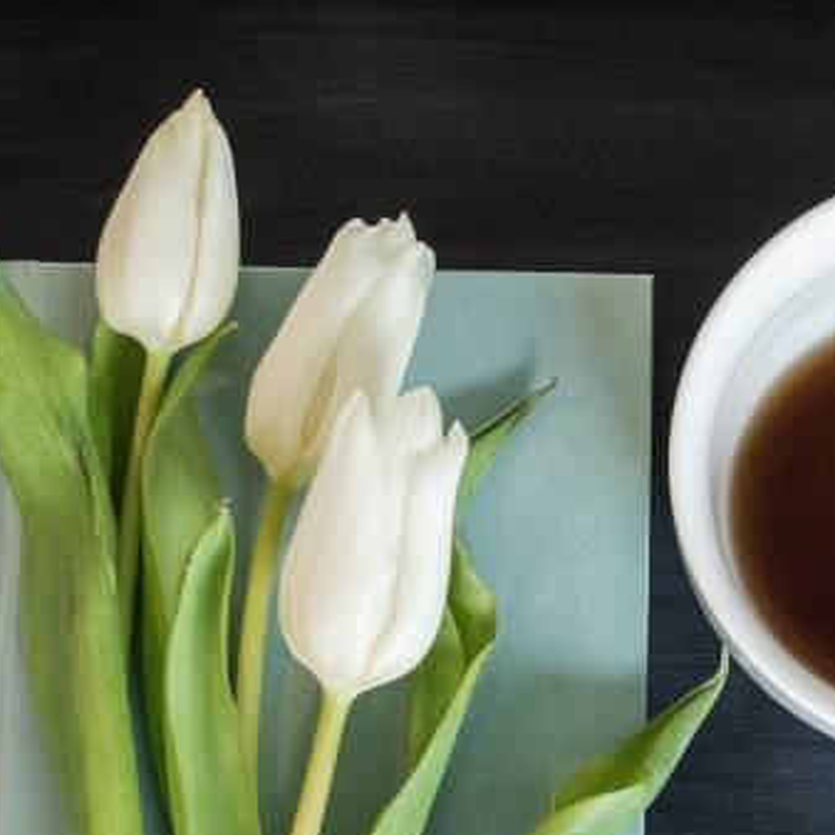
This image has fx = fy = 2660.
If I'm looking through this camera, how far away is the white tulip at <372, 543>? The depth is 435 millimetres.
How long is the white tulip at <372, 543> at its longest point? Approximately 52 millimetres.
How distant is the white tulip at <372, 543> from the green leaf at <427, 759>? I get 46 millimetres.
